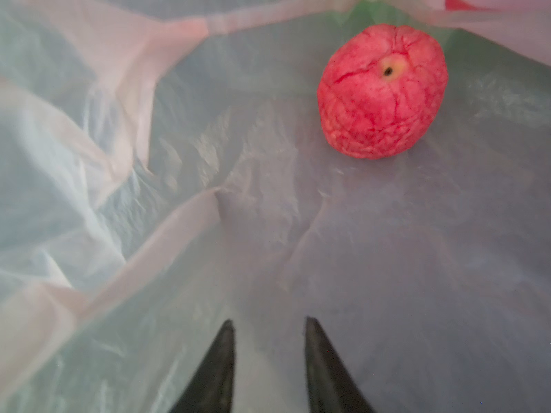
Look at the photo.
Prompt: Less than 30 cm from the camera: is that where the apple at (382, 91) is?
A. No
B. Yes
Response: B. Yes

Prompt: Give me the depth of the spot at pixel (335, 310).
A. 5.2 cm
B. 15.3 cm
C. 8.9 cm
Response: B. 15.3 cm

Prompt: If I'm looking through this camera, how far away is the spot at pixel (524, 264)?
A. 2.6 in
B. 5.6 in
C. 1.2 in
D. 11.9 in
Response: B. 5.6 in

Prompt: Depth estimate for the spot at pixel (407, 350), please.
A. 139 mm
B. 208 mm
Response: A. 139 mm

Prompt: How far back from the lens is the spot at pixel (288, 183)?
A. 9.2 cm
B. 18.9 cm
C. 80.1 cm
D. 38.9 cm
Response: B. 18.9 cm

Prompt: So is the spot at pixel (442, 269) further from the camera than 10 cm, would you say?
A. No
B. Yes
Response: B. Yes

